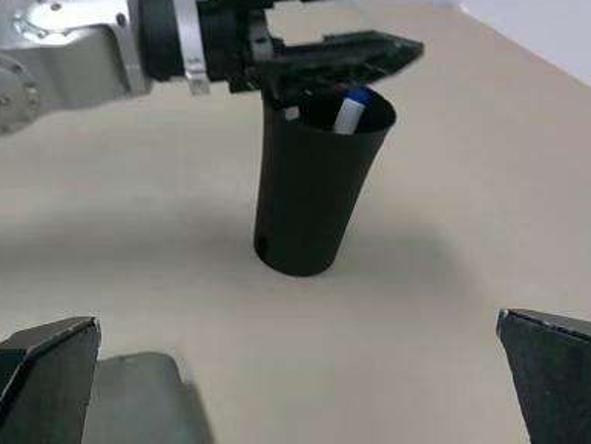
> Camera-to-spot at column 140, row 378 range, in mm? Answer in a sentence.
The camera is separated from the spot at column 140, row 378 by 282 millimeters.
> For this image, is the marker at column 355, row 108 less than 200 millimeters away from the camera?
no
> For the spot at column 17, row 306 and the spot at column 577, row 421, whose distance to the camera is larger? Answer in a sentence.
Comparing the spot at column 577, row 421 and the spot at column 17, row 306, the more distant object is the spot at column 17, row 306.
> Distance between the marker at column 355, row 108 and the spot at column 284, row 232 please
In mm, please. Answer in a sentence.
The straight-line distance between the marker at column 355, row 108 and the spot at column 284, row 232 is 85 millimeters.
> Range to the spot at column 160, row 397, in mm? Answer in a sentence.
The spot at column 160, row 397 appears at a camera distance of 278 millimeters.
